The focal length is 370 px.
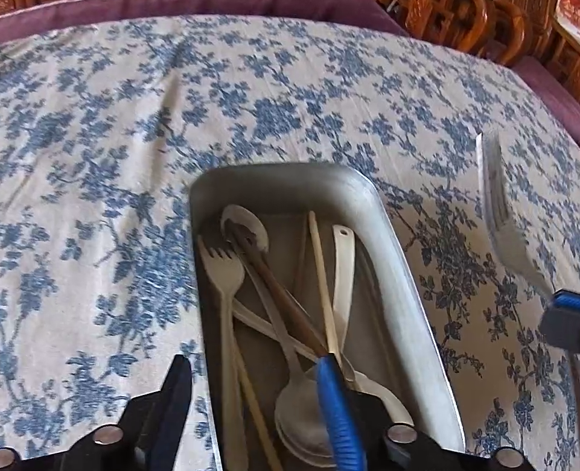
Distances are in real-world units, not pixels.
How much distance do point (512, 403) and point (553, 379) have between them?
60 mm

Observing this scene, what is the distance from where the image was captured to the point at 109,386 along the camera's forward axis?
0.186 metres

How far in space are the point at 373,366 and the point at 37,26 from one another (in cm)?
105.3

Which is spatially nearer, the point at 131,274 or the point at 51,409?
the point at 51,409

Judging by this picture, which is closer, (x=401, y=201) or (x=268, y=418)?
(x=268, y=418)

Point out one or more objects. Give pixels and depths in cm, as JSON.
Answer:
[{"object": "round table", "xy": [15, 199], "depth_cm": 24.9}, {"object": "metal tray", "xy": [417, 320], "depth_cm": 19.8}, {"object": "light chopstick", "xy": [321, 278], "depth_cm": 23.5}]

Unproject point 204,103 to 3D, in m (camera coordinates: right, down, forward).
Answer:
(-0.084, -0.136, 0.354)

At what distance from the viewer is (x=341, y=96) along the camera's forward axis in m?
0.405

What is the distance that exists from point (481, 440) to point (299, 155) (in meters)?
0.275

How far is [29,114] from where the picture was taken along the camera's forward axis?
0.313 m

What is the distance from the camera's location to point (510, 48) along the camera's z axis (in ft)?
2.307

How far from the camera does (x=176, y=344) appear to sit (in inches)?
8.30

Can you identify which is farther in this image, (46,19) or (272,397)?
(46,19)

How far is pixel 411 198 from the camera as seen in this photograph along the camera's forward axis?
1.063 feet

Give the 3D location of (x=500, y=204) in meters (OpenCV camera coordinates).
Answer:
(0.086, -0.014, 0.134)

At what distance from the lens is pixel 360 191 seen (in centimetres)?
25.2

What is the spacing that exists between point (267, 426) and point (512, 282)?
0.247 metres

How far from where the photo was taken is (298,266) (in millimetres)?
257
